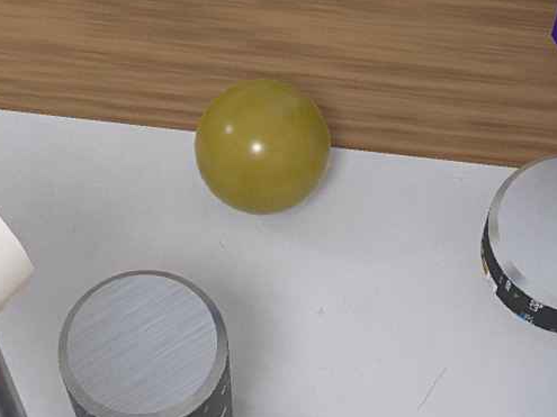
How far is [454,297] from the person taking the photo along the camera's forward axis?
26.93 inches

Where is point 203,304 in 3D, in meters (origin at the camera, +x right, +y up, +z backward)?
(-0.029, -0.037, -0.548)

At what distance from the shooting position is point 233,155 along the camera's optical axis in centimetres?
65.4

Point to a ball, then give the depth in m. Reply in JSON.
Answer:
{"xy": [262, 147], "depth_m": 0.651}

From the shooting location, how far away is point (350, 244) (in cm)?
69.7

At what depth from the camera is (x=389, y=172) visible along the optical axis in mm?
717

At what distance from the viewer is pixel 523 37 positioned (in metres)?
0.76

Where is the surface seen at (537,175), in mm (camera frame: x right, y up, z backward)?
(125, 16, -676)

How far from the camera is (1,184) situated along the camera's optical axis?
712mm

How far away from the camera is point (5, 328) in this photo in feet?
2.21

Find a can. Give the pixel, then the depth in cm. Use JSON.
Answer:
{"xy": [149, 369], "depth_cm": 53.5}

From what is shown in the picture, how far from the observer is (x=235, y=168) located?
65.5 cm
